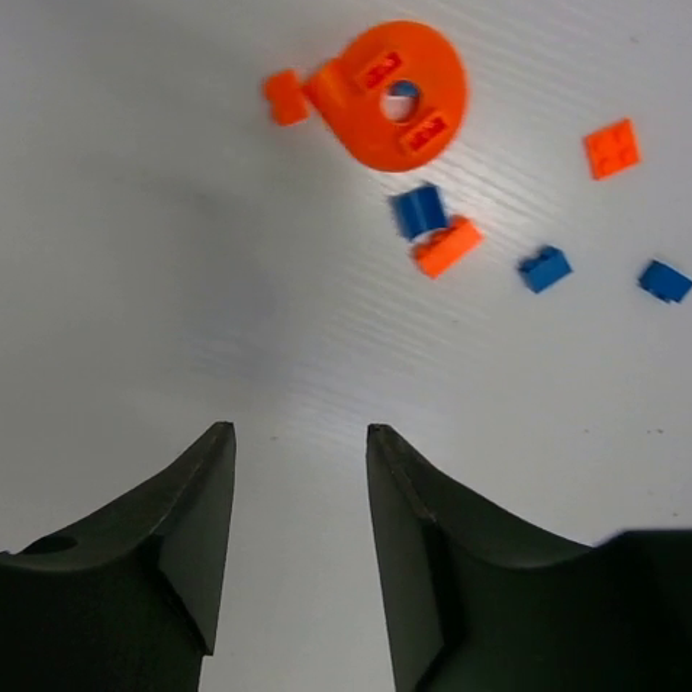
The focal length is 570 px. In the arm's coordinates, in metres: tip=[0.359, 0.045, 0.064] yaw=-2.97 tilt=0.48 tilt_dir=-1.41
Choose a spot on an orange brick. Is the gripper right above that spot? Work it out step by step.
Orange brick: pixel (612, 151)
Going straight down, the gripper lands at: (298, 329)
Offset right in the picture ~ 0.112 m
Offset up in the picture ~ 0.066 m
Picture right, in the arm's axes = (cos(yaw), sin(yaw)) = (cos(-2.97), sin(-2.97)) = (-0.985, -0.171)
Picture up, in the arm's axes = (-sin(yaw), cos(yaw)) = (0.171, -0.985)
Move = offset right * picture right + offset up * picture up = 0.112 * (-0.985, -0.171) + 0.066 * (0.171, -0.985) = (-0.099, -0.084) m
New position = tip + move = (0.359, 0.045) + (-0.099, -0.084) = (0.260, -0.039) m
Length of the move = sqrt((-0.099)**2 + (-0.084)**2) = 0.130 m
Lined up (within 0.02 m)? 0.130 >= 0.02, so no
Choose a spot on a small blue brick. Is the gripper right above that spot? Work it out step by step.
Small blue brick: pixel (662, 279)
Going straight down, the gripper lands at: (298, 329)
Offset right in the picture ~ 0.138 m
Offset up in the picture ~ 0.020 m
Picture right, in the arm's axes = (cos(yaw), sin(yaw)) = (cos(-2.97), sin(-2.97)) = (-0.985, -0.171)
Picture up, in the arm's axes = (-sin(yaw), cos(yaw)) = (0.171, -0.985)
Move = offset right * picture right + offset up * picture up = 0.138 * (-0.985, -0.171) + 0.020 * (0.171, -0.985) = (-0.133, -0.043) m
New position = tip + move = (0.359, 0.045) + (-0.133, -0.043) = (0.226, 0.002) m
Length of the move = sqrt((-0.133)**2 + (-0.043)**2) = 0.140 m
Lined up (within 0.02 m)? 0.140 >= 0.02, so no
